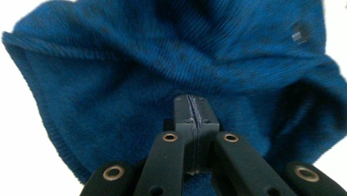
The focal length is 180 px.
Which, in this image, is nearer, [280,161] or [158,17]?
[158,17]

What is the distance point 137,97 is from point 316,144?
131mm

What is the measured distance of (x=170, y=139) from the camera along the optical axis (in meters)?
0.07

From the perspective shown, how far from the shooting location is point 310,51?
5.38 inches

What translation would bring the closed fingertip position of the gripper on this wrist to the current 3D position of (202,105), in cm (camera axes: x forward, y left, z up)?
(-1.7, -0.6, 0.3)

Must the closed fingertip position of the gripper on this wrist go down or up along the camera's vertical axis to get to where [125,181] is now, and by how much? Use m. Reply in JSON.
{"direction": "down", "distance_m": 0.018}

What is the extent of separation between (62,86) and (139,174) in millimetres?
88

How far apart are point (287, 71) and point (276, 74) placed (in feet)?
0.04

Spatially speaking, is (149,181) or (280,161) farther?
(280,161)

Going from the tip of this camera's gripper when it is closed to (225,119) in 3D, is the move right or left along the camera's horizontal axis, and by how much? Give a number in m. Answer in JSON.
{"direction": "right", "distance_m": 0.029}

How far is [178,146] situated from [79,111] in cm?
8.4

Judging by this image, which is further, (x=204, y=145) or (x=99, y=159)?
(x=99, y=159)

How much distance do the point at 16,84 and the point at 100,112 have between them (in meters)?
0.07

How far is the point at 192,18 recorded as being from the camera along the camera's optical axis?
0.11 meters

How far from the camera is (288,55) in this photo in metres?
0.13

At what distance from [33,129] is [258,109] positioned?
0.581 ft

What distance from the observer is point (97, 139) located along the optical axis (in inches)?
4.83

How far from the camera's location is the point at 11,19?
0.456ft

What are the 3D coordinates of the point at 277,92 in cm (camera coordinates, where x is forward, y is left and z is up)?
(13.9, -8.2, 0.4)

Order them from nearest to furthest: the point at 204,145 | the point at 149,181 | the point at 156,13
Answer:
the point at 149,181 → the point at 204,145 → the point at 156,13

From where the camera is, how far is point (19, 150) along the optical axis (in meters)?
0.13

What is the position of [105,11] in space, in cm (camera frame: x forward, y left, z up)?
(10.5, 4.1, 5.1)

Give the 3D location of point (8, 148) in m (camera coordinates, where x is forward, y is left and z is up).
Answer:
(0.133, 0.125, -0.038)

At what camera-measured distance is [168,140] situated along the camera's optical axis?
0.233ft

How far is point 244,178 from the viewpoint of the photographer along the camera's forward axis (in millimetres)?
51

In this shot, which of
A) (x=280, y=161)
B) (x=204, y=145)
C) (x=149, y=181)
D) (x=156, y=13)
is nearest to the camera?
(x=149, y=181)

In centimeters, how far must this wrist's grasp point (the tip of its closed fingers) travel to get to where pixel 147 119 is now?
3.3
